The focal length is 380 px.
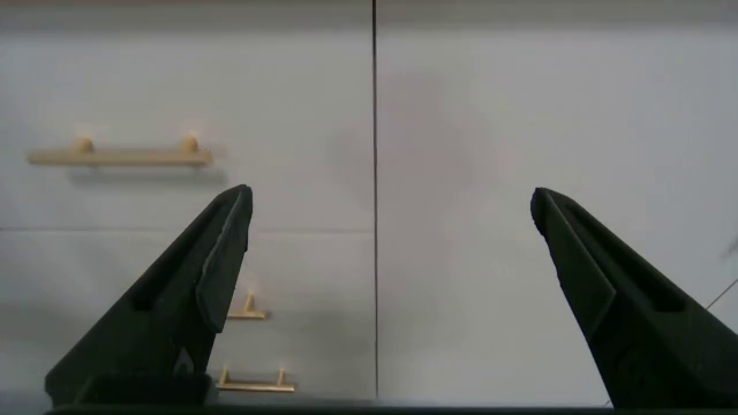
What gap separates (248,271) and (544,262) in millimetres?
354

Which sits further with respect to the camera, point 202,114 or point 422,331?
point 422,331

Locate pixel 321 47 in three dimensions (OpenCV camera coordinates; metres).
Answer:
(-0.031, -0.112, 0.268)

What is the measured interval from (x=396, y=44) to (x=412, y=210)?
6.77 inches

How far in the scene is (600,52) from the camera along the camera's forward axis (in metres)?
0.267

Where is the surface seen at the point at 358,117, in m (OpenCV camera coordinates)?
(-0.006, -0.073, 0.310)

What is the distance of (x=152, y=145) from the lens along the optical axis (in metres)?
0.329

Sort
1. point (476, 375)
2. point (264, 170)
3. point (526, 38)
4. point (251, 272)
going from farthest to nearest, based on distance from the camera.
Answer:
point (476, 375) → point (251, 272) → point (264, 170) → point (526, 38)

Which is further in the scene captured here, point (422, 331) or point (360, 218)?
point (422, 331)

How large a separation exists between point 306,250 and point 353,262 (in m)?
0.057

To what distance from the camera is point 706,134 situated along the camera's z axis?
0.322 m

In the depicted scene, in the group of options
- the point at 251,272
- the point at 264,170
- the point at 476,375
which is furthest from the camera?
the point at 476,375

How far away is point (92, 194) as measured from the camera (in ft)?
1.202

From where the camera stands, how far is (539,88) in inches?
11.40

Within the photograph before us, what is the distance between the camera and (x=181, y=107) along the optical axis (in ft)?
0.995

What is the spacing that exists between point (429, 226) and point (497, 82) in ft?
0.552

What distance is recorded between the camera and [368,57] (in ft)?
0.893

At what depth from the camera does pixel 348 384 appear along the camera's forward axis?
0.715 metres

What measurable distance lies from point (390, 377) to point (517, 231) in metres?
0.415

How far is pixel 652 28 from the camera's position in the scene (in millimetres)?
256

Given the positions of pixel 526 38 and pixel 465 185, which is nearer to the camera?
pixel 526 38

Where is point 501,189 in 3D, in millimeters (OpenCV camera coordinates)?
(131, -16, 367)

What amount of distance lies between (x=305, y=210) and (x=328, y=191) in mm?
35
